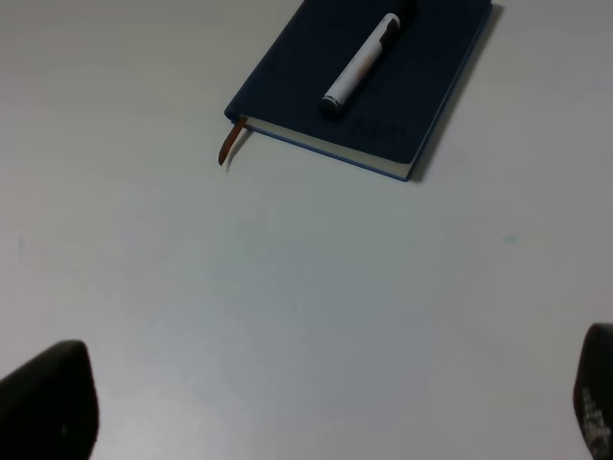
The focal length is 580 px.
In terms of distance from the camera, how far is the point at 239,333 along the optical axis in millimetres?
364

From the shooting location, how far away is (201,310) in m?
0.374

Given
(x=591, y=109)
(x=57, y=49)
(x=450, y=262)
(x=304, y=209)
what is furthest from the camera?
(x=57, y=49)

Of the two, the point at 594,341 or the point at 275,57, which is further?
the point at 275,57

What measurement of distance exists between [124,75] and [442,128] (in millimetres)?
265

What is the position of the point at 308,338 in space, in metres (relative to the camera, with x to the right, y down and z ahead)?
(-0.002, 0.065, 0.360)

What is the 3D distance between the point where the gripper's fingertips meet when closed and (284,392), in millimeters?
230

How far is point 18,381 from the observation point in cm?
10.2

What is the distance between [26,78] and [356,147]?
0.293 m

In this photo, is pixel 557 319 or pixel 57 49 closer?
pixel 557 319

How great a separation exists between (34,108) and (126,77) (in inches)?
3.07

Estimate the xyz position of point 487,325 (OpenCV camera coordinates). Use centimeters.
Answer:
(10.7, 5.6, 35.8)

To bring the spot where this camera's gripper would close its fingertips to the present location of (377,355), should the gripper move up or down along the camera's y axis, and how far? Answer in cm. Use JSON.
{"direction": "down", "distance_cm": 4.3}

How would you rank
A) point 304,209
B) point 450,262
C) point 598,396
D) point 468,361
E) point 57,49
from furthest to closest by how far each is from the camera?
point 57,49 → point 304,209 → point 450,262 → point 468,361 → point 598,396

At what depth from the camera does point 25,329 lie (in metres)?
0.375

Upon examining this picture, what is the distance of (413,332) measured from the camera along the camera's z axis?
35.8 cm

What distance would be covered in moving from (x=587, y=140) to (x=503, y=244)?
11.3 centimetres

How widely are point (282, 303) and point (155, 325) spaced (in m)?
0.081

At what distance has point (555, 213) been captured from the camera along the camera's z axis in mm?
396

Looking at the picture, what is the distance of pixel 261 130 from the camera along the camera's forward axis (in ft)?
1.462

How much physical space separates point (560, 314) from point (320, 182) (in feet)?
0.593

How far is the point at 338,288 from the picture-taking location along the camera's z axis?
376 millimetres

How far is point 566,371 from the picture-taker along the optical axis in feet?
1.118

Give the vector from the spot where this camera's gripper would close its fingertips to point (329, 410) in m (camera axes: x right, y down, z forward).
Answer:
(0.007, 0.072, 0.213)

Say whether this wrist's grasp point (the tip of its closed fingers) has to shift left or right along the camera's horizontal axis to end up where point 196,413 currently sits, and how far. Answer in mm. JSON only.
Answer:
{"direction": "left", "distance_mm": 70}

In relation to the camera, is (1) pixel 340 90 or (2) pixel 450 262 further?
(1) pixel 340 90

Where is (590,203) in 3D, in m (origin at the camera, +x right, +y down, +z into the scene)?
(0.189, -0.020, 0.398)
